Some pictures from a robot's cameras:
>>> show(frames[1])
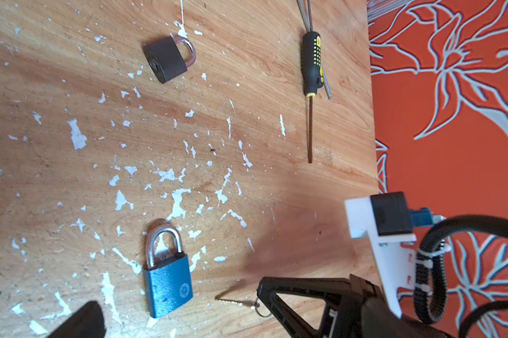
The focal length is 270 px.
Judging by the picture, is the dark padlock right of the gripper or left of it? left
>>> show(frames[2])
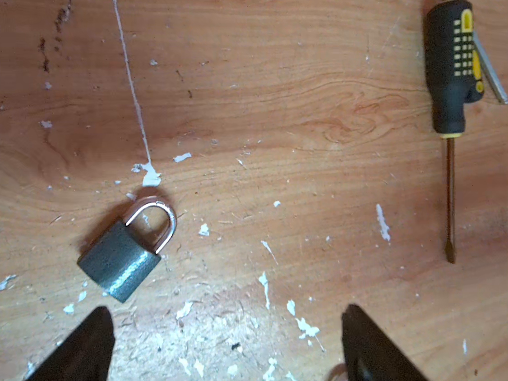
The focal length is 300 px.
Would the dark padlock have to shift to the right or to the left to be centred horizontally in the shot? right
